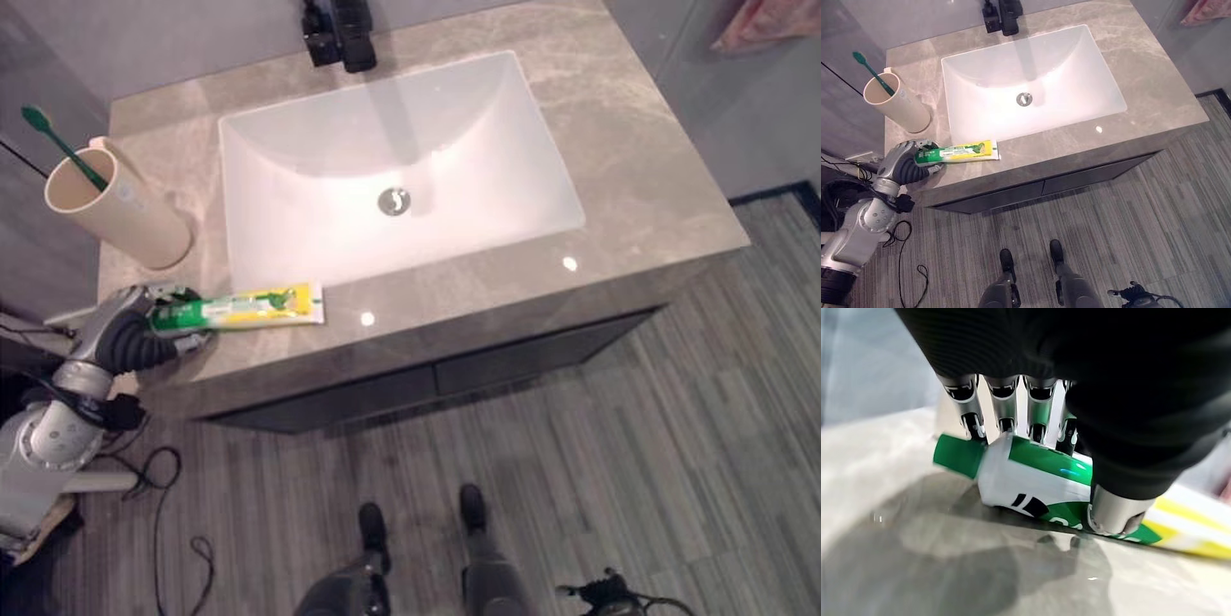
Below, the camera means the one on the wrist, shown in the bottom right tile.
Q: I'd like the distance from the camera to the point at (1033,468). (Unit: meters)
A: The range from the camera to the point at (1033,468) is 0.137 m.
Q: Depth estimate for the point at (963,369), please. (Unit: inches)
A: Seen from the camera, the point at (963,369) lies at a depth of 3.2 in.
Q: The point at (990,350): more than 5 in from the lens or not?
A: No.
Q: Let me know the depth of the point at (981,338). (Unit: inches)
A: The point at (981,338) has a depth from the camera of 2.5 in.
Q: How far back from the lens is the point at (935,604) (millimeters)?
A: The point at (935,604) has a depth from the camera of 95 mm.
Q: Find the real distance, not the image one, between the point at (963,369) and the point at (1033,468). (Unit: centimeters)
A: As the crow flies, the point at (963,369) to the point at (1033,468) is 7.4 cm.
